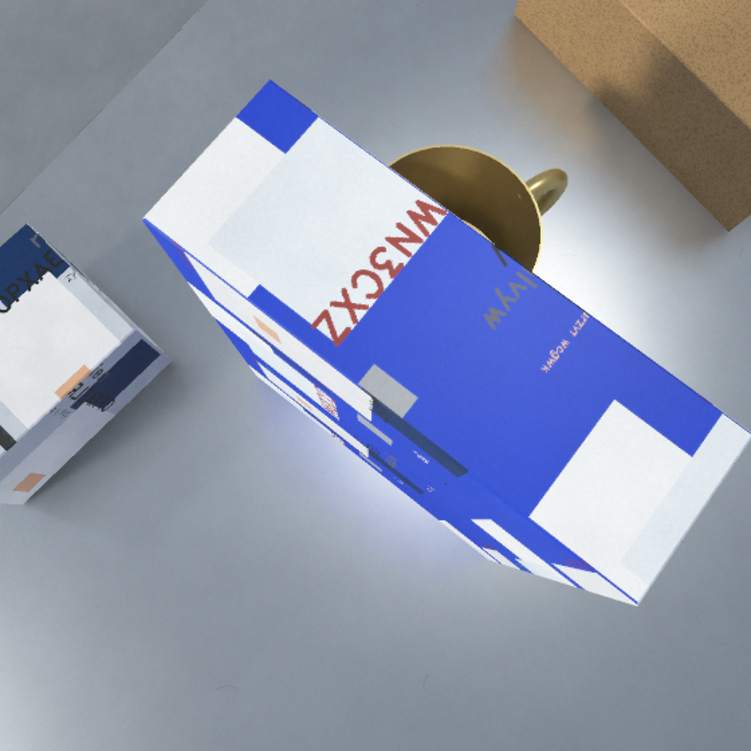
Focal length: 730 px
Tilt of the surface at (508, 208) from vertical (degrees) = 1
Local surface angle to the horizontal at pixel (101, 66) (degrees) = 90
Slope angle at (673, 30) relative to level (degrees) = 0
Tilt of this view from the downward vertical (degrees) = 11
